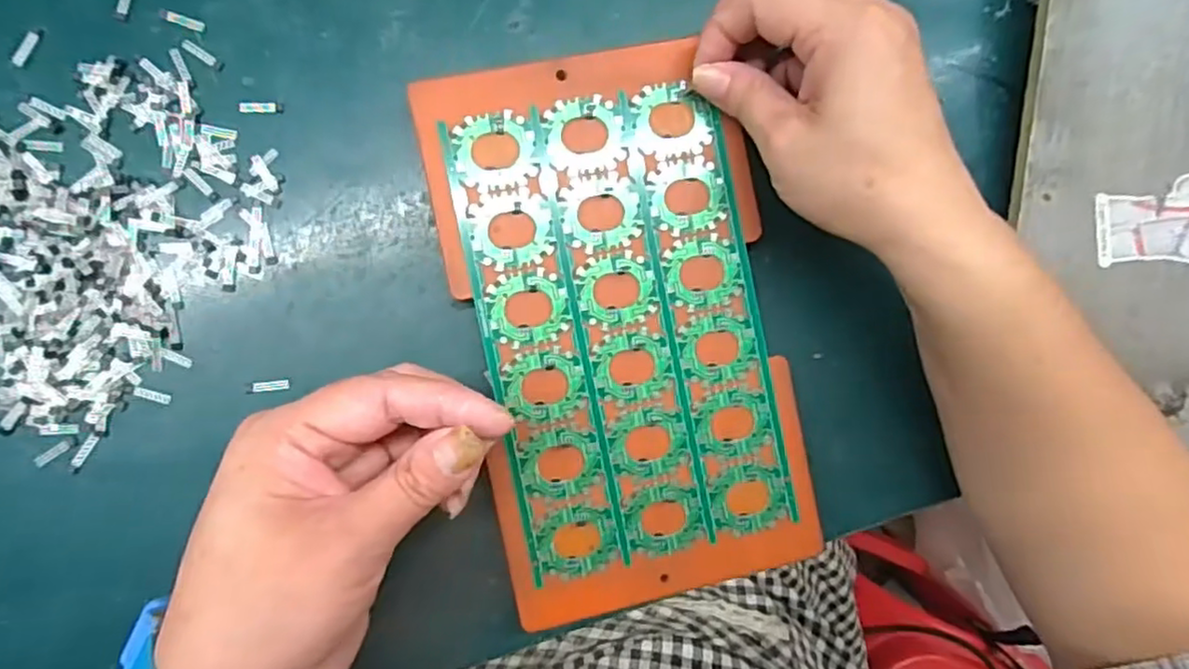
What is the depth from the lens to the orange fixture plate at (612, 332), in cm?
28.7
